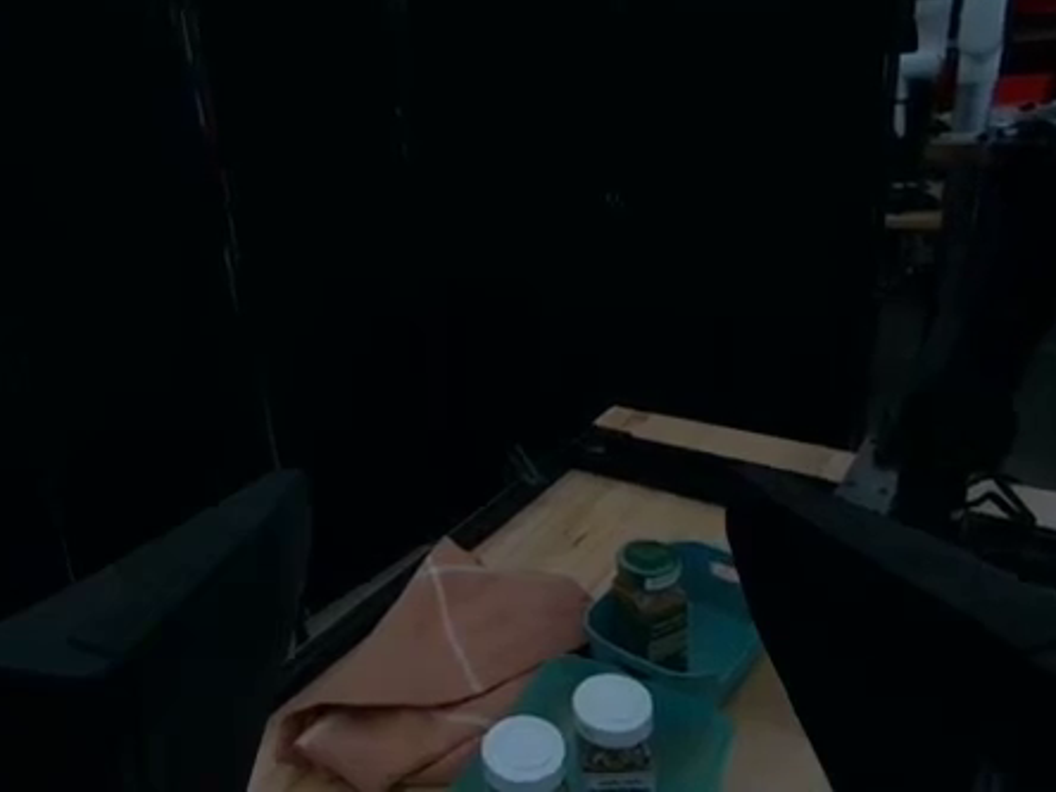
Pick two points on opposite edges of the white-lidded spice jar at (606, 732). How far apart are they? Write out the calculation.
True size ≈ 4.0 cm
Endpoints: (577, 734), (651, 731)
Apparent size = √((651 - 577)² + (734 - 731)²) = 74 px
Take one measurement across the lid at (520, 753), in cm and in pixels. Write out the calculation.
True size ≈ 4.4 cm
Endpoints: (481, 753), (564, 753)
Apparent size = 564 - 481 = 83 px
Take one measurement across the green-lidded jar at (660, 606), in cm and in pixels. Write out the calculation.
True size ≈ 4.8 cm
Endpoints: (619, 606), (686, 606)
Apparent size = 686 - 619 = 67 px
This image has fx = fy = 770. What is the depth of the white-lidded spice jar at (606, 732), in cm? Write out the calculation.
Distance from the camera = focal length · true size / apparent size = 770 · 4.0 / 74 = 41.6 cm
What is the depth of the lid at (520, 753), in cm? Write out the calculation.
Distance from the camera = focal length · true size / apparent size = 770 · 4.4 / 83 = 40.8 cm
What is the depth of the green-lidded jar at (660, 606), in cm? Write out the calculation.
Distance from the camera = focal length · true size / apparent size = 770 · 4.8 / 67 = 55.2 cm
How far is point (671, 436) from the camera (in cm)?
95.9
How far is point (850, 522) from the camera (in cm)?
8.5
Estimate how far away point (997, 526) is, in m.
0.71
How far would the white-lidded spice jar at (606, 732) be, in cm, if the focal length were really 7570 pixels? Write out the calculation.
Distance from the camera = focal length · true size / apparent size = 7570 · 4.0 / 74 = 409.2 cm
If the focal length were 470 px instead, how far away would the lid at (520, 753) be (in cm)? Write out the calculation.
Distance from the camera = focal length · true size / apparent size = 470 · 4.4 / 83 = 24.9 cm
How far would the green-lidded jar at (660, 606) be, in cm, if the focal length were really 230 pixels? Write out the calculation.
Distance from the camera = focal length · true size / apparent size = 230 · 4.8 / 67 = 16.5 cm
